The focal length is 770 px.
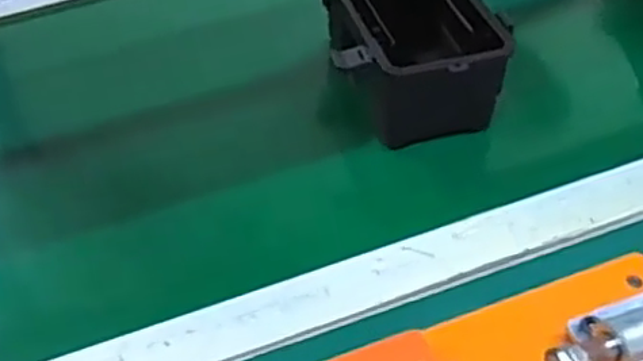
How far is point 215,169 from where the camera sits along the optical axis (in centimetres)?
61.0

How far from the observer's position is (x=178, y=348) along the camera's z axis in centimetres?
46.8

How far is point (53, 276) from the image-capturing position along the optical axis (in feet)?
1.806

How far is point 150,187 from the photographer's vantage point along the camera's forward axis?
0.589 m

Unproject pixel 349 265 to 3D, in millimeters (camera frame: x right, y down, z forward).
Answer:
(16, 55, 510)

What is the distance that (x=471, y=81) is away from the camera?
56.9 centimetres

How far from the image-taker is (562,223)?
53.6cm

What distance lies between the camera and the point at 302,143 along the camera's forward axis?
67.9 cm

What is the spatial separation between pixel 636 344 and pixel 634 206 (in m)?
0.232

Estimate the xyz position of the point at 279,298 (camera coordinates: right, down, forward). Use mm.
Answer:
(-29, 75, 494)

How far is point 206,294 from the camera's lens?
23.39 inches

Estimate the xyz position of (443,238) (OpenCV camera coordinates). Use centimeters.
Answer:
(7.9, 3.9, 53.3)

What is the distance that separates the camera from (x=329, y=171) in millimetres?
668
